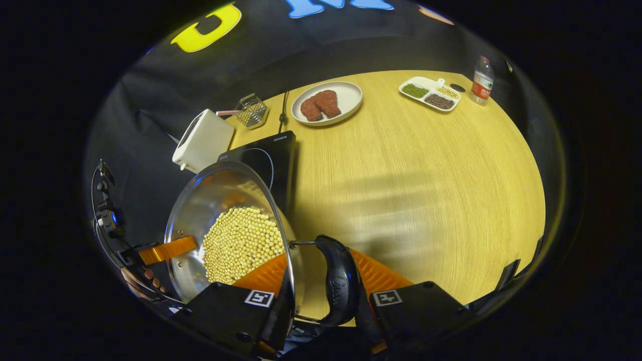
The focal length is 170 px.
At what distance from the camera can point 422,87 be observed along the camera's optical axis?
1.031ft

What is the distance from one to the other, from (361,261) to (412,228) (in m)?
0.159

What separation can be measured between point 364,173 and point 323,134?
0.514 ft

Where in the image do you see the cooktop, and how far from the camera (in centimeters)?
[266, 163], 31.0 centimeters

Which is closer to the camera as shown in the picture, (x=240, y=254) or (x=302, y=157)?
(x=240, y=254)

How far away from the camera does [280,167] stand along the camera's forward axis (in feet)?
0.963

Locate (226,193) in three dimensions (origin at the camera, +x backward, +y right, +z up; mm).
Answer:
(-201, -136, -14)

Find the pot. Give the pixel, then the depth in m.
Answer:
[225,225], 0.208 m

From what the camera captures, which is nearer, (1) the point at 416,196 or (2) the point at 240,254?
(2) the point at 240,254

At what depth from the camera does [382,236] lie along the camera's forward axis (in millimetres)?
233

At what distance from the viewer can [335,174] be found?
0.312 m

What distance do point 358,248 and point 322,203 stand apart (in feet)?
0.376

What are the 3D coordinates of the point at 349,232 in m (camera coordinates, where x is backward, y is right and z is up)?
(-0.255, 0.045, -0.092)

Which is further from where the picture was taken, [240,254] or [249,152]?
[249,152]

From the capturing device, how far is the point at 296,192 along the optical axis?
323mm

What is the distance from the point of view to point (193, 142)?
0.337m

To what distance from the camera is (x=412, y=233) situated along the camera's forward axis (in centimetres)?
21.8

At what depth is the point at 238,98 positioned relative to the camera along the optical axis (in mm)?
538

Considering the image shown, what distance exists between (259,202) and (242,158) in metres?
0.213
